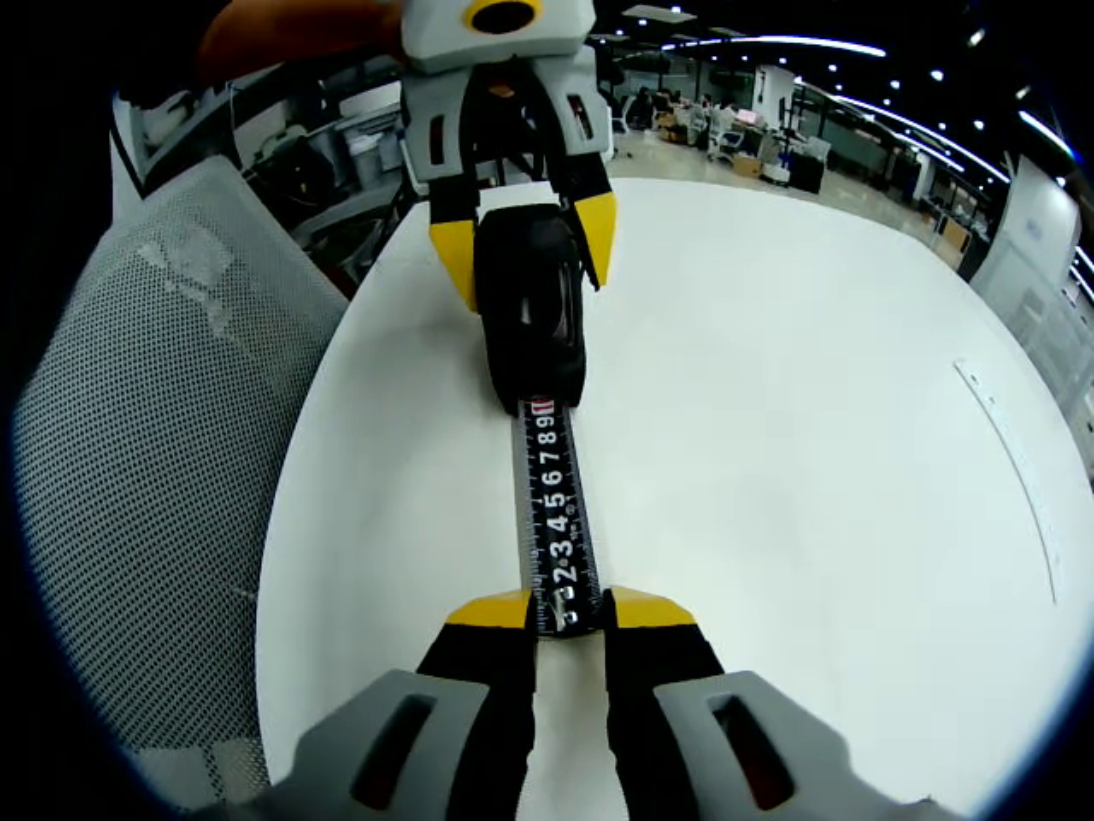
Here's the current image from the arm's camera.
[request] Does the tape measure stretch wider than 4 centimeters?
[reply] nope
